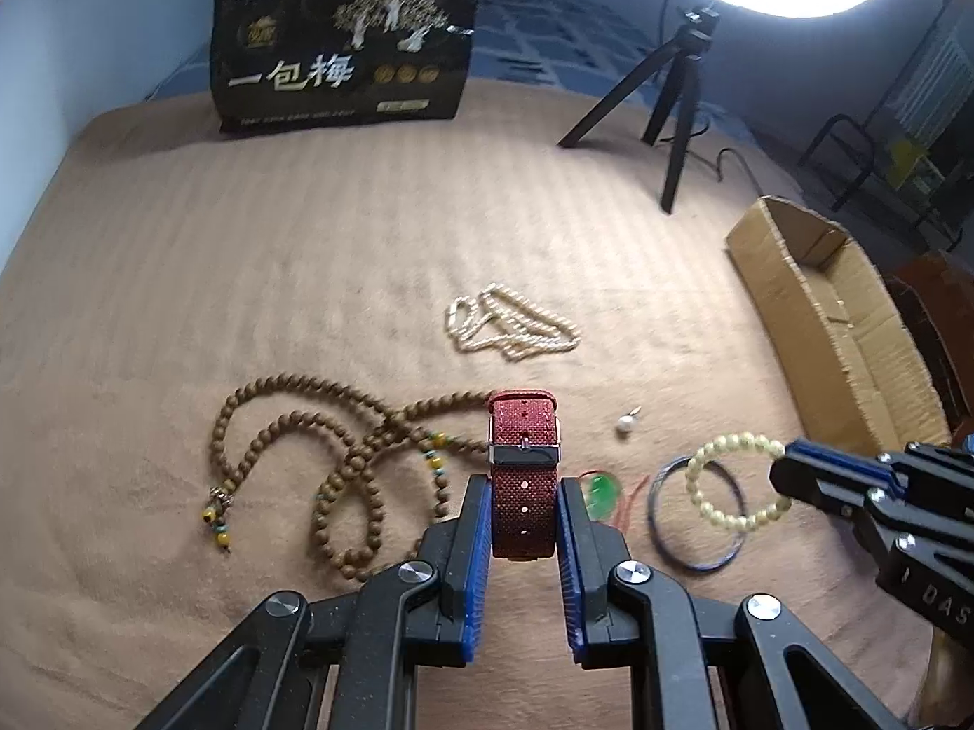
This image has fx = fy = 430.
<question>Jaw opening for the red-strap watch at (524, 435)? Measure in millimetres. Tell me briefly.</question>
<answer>The red-strap watch at (524, 435): about 18 millimeters.</answer>
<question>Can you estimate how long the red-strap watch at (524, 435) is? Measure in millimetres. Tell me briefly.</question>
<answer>About 48 millimeters, I think.</answer>
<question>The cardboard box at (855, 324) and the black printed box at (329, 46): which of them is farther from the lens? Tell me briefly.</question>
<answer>The cardboard box is further away.</answer>
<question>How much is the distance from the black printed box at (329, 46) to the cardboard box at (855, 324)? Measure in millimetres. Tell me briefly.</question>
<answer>About 573 millimeters.</answer>
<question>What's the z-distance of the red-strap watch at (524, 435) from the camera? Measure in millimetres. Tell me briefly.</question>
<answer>It's about 116 millimeters away.</answer>
